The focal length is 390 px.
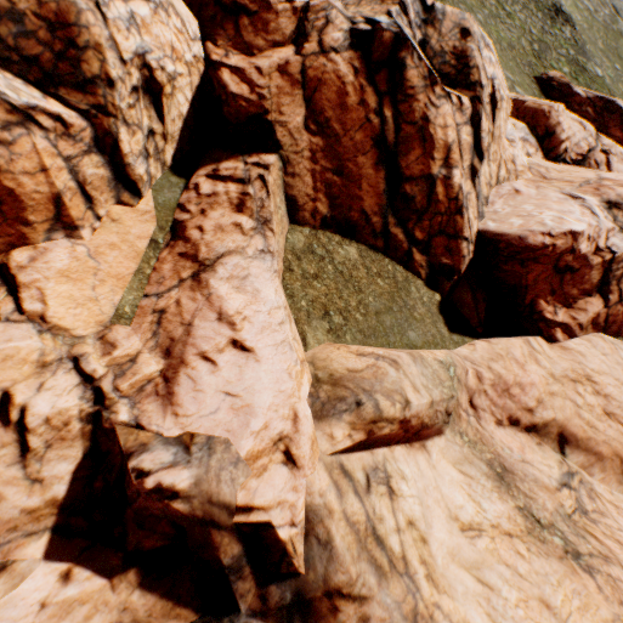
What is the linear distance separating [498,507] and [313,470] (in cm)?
668

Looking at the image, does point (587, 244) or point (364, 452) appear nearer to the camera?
point (364, 452)

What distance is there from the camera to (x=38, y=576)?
860cm

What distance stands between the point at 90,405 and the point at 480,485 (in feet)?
40.0

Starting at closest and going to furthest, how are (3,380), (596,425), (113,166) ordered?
(3,380), (113,166), (596,425)

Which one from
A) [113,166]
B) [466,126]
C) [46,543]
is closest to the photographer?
[46,543]

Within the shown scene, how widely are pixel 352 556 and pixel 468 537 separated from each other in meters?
4.13

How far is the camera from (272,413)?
10550 millimetres

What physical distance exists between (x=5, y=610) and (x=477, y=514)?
11.9m

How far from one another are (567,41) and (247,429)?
5178 centimetres

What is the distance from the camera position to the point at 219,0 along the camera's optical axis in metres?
15.3

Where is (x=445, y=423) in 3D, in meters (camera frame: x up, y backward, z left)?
(-3.87, -13.43, -4.66)

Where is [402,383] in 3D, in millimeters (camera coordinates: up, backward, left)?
(-2320, -12582, -2980)

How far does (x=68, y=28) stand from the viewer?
10.6 metres

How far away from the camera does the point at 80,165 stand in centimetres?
1175

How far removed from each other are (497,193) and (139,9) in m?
18.3

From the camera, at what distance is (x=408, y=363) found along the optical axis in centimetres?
1354

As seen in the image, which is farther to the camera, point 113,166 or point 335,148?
point 335,148

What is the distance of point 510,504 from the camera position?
41.8 ft

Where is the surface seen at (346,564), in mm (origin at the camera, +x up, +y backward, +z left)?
(-6030, -9429, -861)

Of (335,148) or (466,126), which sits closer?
(335,148)

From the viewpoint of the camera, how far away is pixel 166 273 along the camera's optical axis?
13090mm

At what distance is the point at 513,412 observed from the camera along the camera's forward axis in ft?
51.7
